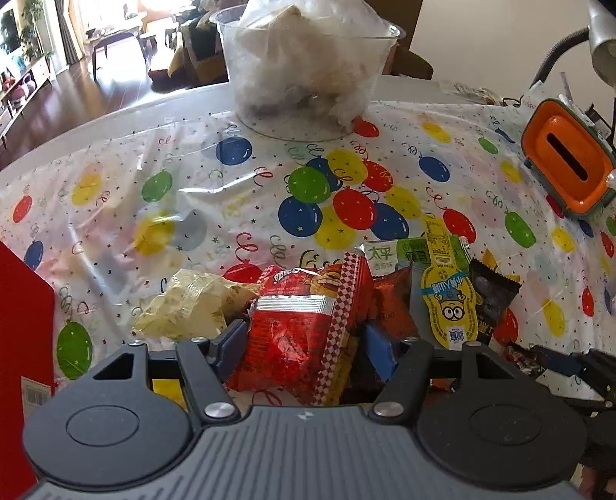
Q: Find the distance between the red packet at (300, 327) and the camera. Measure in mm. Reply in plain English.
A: The estimated depth of the red packet at (300, 327) from the camera is 145 mm.
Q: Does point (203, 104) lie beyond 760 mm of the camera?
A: no
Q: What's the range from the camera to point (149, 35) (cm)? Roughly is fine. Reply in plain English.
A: The distance between the lens and point (149, 35) is 226 cm.
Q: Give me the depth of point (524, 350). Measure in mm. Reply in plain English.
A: The camera is separated from point (524, 350) by 187 mm.
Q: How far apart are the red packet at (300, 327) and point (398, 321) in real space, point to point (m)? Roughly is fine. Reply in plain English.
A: The 3D distance between the red packet at (300, 327) and point (398, 321) comes to 0.06 m.
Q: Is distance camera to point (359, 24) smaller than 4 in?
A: no
